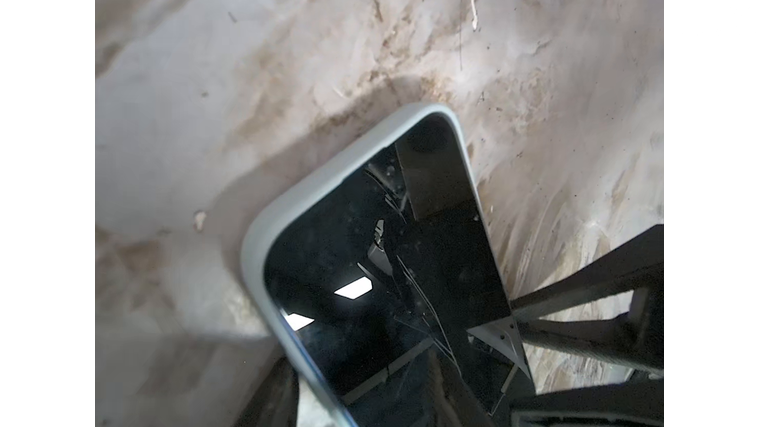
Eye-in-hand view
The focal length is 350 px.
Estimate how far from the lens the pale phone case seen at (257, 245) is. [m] 0.082 m.
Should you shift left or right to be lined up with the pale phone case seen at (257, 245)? Left.
